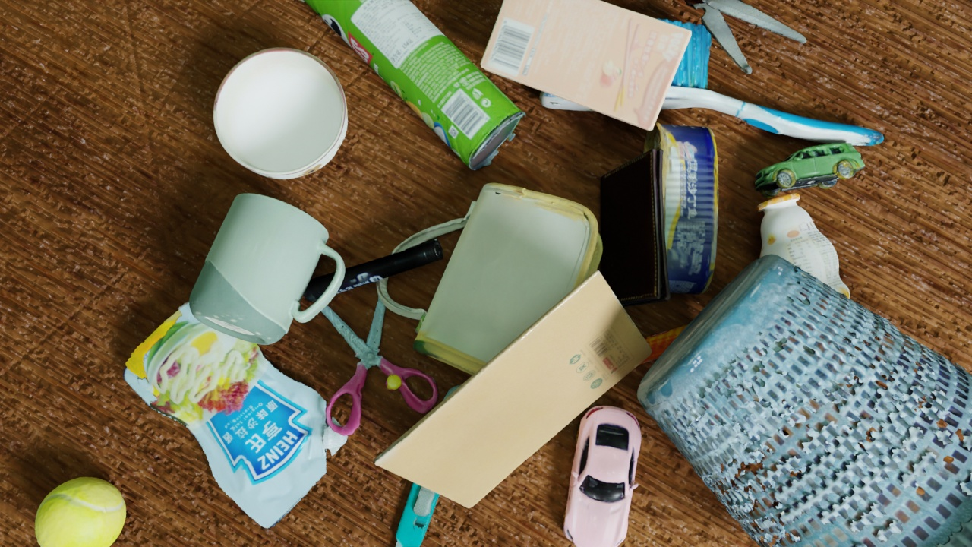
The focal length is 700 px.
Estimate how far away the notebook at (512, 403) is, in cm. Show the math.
Edges: (412, 482), (621, 303)
True size across the view ≈ 21.3 cm
Size in pixels = √((621 - 412)² + (482 - 303)²) = 275 px
Depth = focal length × true size / size in pixels = 700 × 21.3 / 275 = 54.2 cm
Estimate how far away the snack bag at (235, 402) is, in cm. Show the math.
Edges: (156, 329), (314, 486)
True size across the view ≈ 19.1 cm
Size in pixels = √((314 - 156)² + (486 - 329)²) = 223 px
Depth = focal length × true size / size in pixels = 700 × 19.1 / 223 = 60.0 cm
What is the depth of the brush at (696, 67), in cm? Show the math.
Edges: (540, 95), (882, 136)
True size across the view ≈ 30.9 cm
Size in pixels = √((882 - 540)² + (136 - 95)²) = 344 px
Depth = focal length × true size / size in pixels = 700 × 30.9 / 344 = 62.9 cm
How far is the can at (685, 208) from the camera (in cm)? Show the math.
Edges: (678, 125), (695, 293)
True size across the view ≈ 14.5 cm
Size in pixels = √((695 - 678)² + (293 - 125)²) = 169 px
Depth = focal length × true size / size in pixels = 700 × 14.5 / 169 = 60.1 cm
